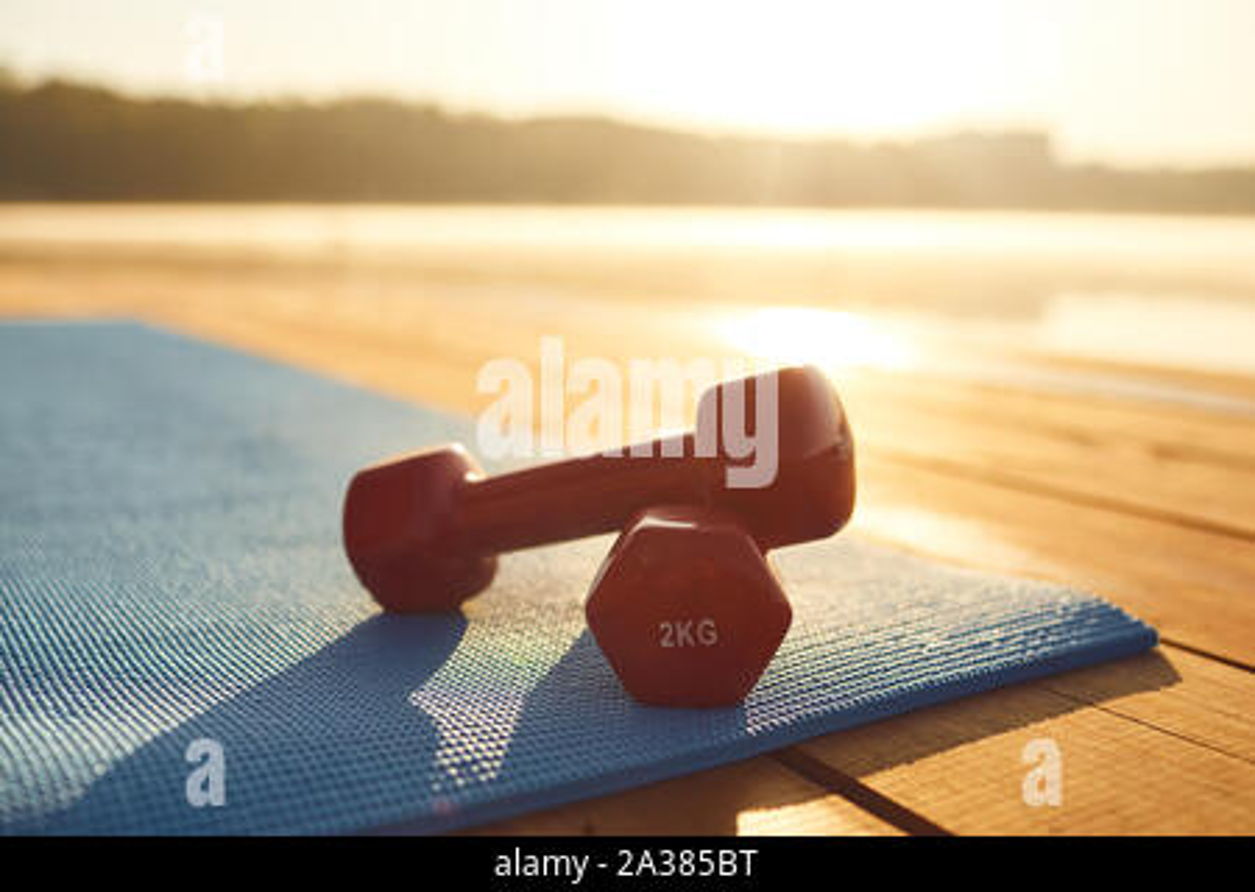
Question: Give me the longest visible dimension of the red dumbbell at <578, 497>. Report lengths in cm. Leave out the unit.
Answer: 18.0

Question: How wide is the dumbbell grip at <575, 497>, so I know how far to open the claw, in cm? Leave out the unit.
Answer: 2.7

Question: Determine the physical width of the hexagonal dumbbell end at <687, 609>. Report lengths in cm. Leave out the unit.
Answer: 6.3

Question: Please estimate how far the hexagonal dumbbell end at <687, 609> lies from the red dumbbell at <578, 497>. Report lengths in cm. Leave out the unit.
Answer: 8.5

